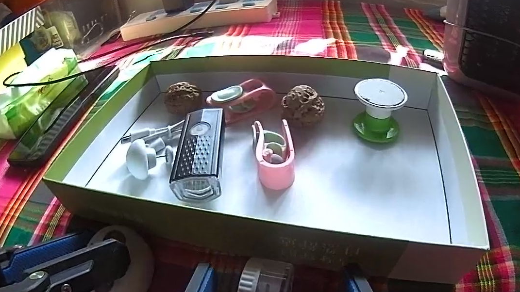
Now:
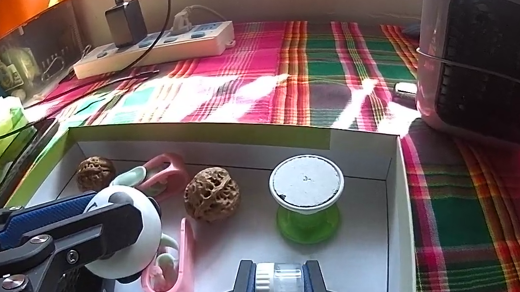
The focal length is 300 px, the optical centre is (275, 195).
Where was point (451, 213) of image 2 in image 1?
[476, 135]
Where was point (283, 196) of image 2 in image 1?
[367, 99]
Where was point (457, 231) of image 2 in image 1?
[482, 147]
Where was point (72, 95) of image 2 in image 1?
[122, 52]
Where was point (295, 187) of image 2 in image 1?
[374, 95]
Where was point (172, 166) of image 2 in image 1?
[264, 86]
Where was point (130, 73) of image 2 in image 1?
[183, 33]
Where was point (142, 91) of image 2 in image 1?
[202, 46]
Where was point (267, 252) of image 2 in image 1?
[349, 149]
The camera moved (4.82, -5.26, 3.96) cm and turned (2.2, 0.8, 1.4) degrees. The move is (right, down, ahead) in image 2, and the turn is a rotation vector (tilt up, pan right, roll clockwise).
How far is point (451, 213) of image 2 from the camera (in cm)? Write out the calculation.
Same point in image 1: (476, 135)
Lens distortion: too large to triangulate
Depth ≈ 15.3 cm
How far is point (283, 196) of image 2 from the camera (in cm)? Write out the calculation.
Same point in image 1: (367, 99)
Lens distortion: too large to triangulate
Depth ≈ 13.0 cm
